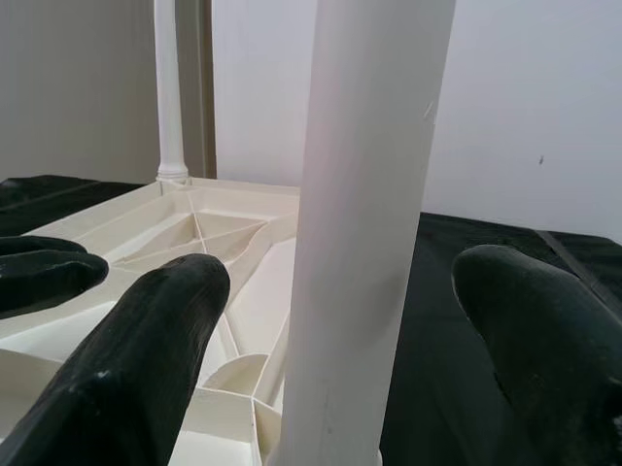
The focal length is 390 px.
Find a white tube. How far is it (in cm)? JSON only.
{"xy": [381, 49], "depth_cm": 7.9}
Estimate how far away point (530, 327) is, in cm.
7.0
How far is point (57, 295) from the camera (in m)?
0.179
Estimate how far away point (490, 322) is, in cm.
8.3
